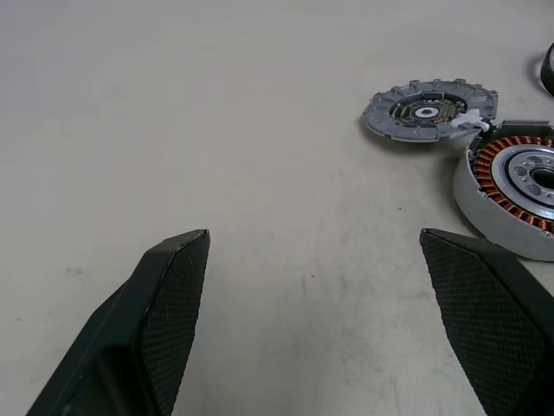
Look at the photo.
whats closer to the camera the spot at pixel (409, 119) or the spot at pixel (426, 213)
the spot at pixel (426, 213)
whats closer to the camera the spot at pixel (334, 140) or the spot at pixel (461, 354)
the spot at pixel (461, 354)
whats closer to the camera the spot at pixel (484, 333) or the spot at pixel (444, 108)
the spot at pixel (484, 333)
In the actual world, the spot at pixel (484, 333) is how far from the spot at pixel (461, 354), in centimeters?
1.3 centimetres
From this vantage point, how far off is the spot at pixel (422, 86), in centimeters?
27.2 centimetres
